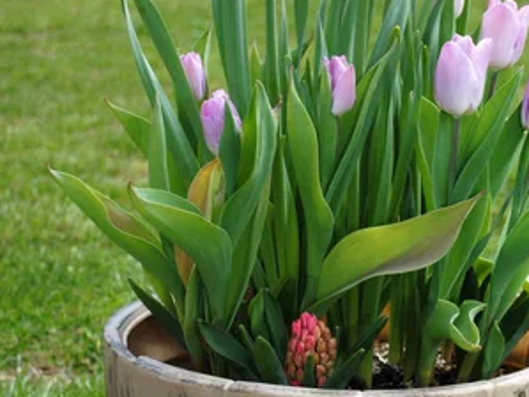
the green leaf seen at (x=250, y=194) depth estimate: 54.9 in.
